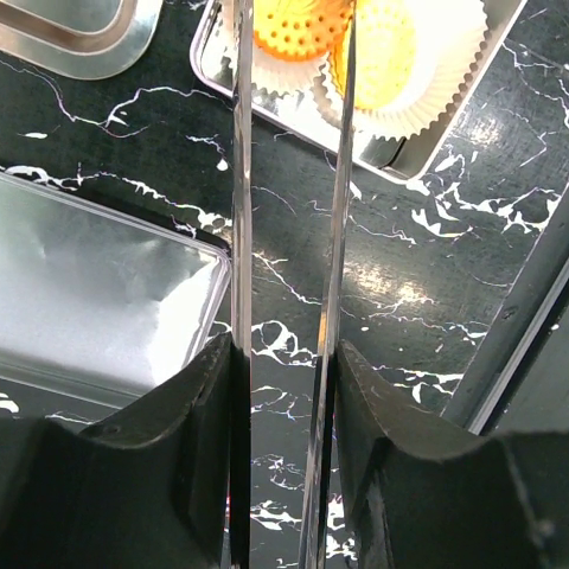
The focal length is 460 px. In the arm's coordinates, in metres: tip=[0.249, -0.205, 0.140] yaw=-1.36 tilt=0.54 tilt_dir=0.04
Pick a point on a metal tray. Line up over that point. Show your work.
Metal tray: pixel (46, 289)
Spot straight below the gripper: (269, 249)
Gap right in the picture ~ -0.128 m
Gap up in the picture ~ -0.022 m
Picture right, in the arm's axes = (cos(yaw), sin(yaw)) = (cos(-1.36), sin(-1.36)) = (0.209, -0.978)
Picture up, in the arm's axes = (-sin(yaw), cos(yaw)) = (0.978, 0.209)
Move = gap right * picture right + gap up * picture up = -0.128 * (0.209, -0.978) + (-0.022) * (0.978, 0.209) = (-0.048, 0.121) m
Target = tip + move = (0.249, -0.205) + (-0.048, 0.121) = (0.201, -0.084) m
Length of the move = sqrt((-0.048)**2 + 0.121**2) = 0.130 m
Lined up to begin with (within 0.02 m)? 0.130 >= 0.02, so no
